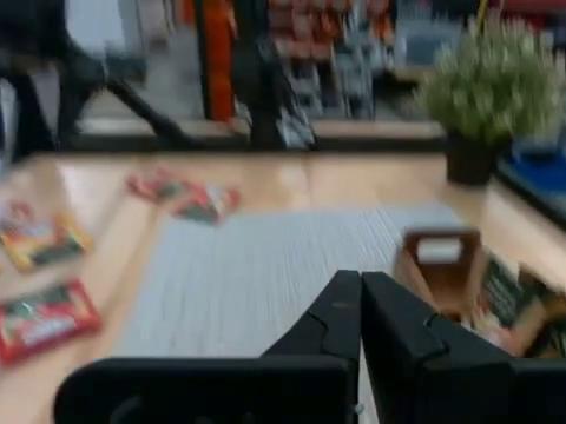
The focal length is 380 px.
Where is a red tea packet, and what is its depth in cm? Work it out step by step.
Location: (158, 184)
Edges: (134, 192), (181, 178)
Size in pixels = sqrt((181 - 134)^2 + (192 - 178)^2) = 49 px
True size: about 6.6 cm
Depth = focal length * true size / size in pixels = 380 * 6.6 / 49 = 51.2 cm
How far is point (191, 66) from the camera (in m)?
2.32
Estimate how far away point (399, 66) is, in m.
2.10
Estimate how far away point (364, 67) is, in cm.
202.9
